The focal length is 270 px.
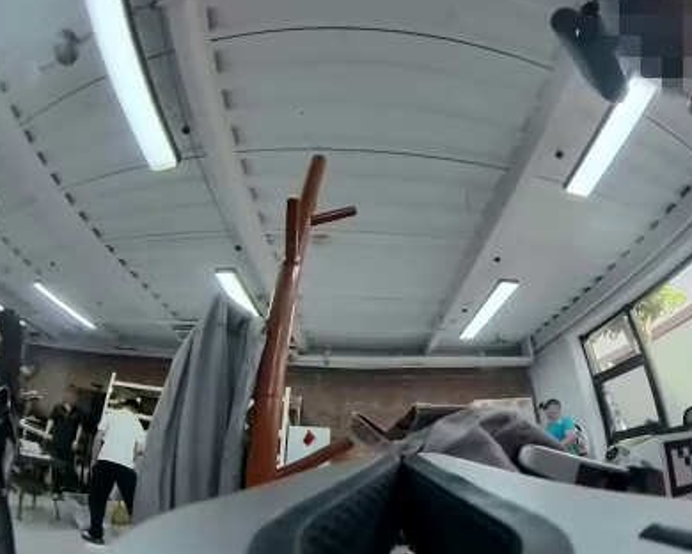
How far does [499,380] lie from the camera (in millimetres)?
3499

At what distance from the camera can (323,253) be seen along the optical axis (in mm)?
2467

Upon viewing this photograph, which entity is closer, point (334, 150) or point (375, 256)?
point (334, 150)

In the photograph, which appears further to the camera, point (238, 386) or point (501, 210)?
point (501, 210)

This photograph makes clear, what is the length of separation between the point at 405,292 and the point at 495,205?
137.5 centimetres

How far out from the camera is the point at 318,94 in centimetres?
142.2

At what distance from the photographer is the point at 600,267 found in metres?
2.105

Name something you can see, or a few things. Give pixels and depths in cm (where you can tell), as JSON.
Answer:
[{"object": "cap", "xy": [478, 435]}, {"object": "rack", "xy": [288, 320], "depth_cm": 34.5}]

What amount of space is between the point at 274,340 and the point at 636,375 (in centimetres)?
378.5

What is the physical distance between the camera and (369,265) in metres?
2.543

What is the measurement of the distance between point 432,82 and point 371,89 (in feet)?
1.059

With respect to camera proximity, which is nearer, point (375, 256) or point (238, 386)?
point (238, 386)

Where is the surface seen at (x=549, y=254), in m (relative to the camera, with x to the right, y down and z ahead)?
(1.911, -0.287, 2.124)

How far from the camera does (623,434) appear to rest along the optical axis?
172.1cm

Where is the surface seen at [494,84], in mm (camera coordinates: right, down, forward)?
(740, -1101, 1208)

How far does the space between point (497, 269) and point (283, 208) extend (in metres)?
2.019

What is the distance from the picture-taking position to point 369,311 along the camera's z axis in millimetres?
3220

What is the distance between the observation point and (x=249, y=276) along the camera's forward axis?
9.137 ft
